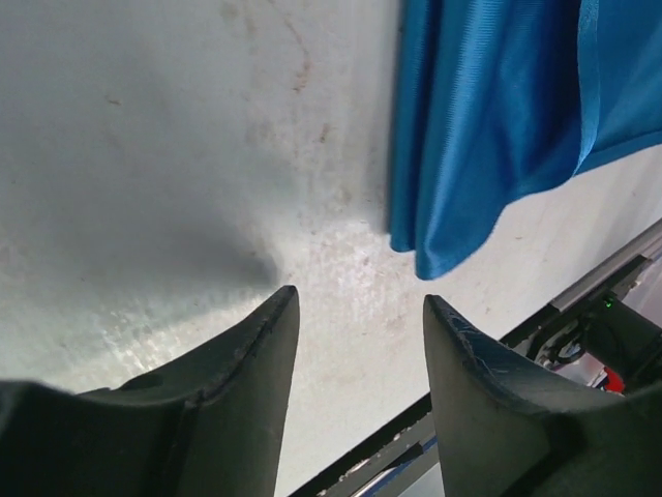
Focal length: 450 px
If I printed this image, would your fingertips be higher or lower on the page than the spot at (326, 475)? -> higher
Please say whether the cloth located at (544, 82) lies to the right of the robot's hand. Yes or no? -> yes
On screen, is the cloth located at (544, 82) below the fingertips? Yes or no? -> no
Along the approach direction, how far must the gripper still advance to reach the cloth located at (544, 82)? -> 0.084 meters
